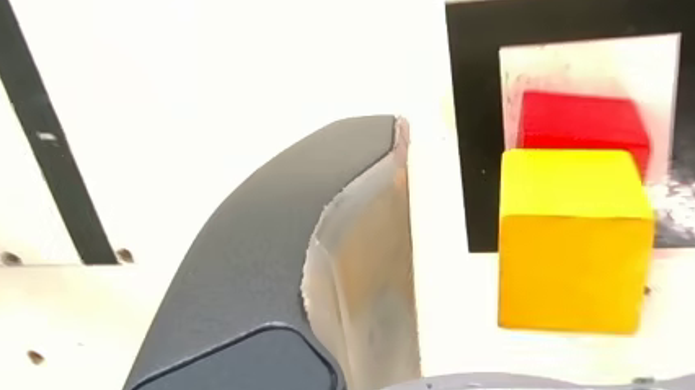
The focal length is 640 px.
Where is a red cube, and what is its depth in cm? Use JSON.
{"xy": [553, 119], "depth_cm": 21.3}
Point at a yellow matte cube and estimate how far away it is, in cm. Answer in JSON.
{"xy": [575, 206], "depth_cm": 17.1}
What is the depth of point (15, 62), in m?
0.26
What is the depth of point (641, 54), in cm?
22.4
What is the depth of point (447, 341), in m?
0.30
